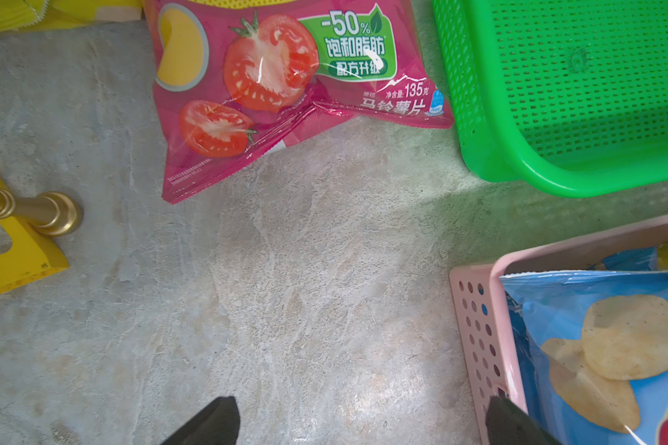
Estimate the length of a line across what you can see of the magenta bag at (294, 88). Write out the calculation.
Actual size ≈ 16.3 cm
Edge pixels: (155, 102), (426, 76)
Size in the image = √((426 − 155)² + (102 − 76)²) = 272 px
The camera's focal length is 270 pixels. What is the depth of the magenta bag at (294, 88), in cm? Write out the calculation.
Depth = focal length × actual size / size in the image = 270 × 16.3 / 272 = 16.2 cm
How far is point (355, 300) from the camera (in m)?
0.240
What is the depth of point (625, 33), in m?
0.304
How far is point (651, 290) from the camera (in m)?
0.153
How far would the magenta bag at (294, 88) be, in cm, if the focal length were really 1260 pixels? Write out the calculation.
Depth = focal length × actual size / size in the image = 1260 × 16.3 / 272 = 75.5 cm
